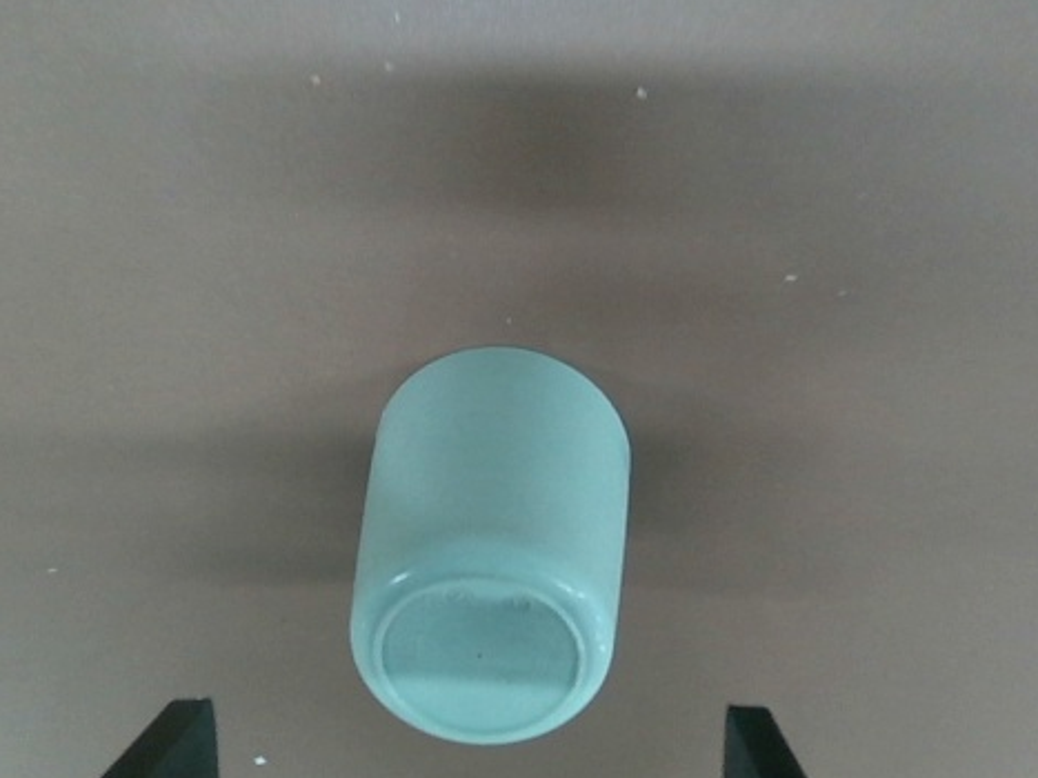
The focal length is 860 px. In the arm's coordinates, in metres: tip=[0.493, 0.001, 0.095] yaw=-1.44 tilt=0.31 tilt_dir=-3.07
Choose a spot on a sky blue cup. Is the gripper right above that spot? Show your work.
Sky blue cup: pixel (498, 481)
Spot straight below the gripper: (486, 658)
Offset right in the picture ≈ 0.003 m
Offset up in the picture ≈ 0.027 m
Picture right, in the arm's axes = (cos(yaw), sin(yaw)) = (cos(-1.44), sin(-1.44)) = (0.130, -0.991)
Picture up, in the arm's axes = (-sin(yaw), cos(yaw)) = (0.991, 0.130)
Move = offset right × picture right + offset up × picture up = 0.003 × (0.130, -0.991) + 0.027 × (0.991, 0.130) = (0.027, 0.001) m
Goal = tip + move = (0.493, 0.001) + (0.027, 0.001) = (0.520, 0.002) m
Length of the move = √(0.027² + 0.001²) = 0.027 m
Lined up (within 0.02 m)? 0.027 ≥ 0.02, so no
